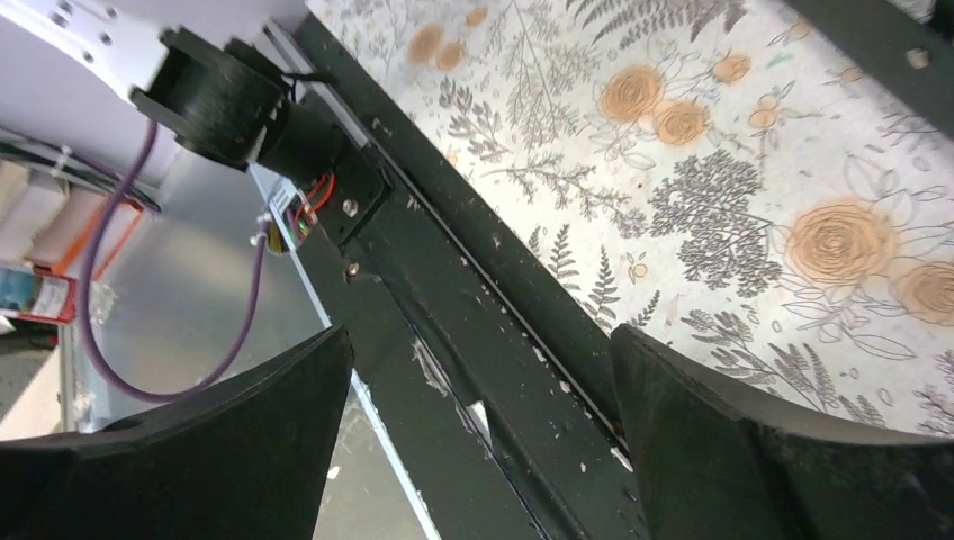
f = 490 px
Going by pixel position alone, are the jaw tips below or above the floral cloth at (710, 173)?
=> below
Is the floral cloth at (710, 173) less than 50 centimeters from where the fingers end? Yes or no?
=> yes
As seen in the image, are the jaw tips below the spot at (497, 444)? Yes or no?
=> no
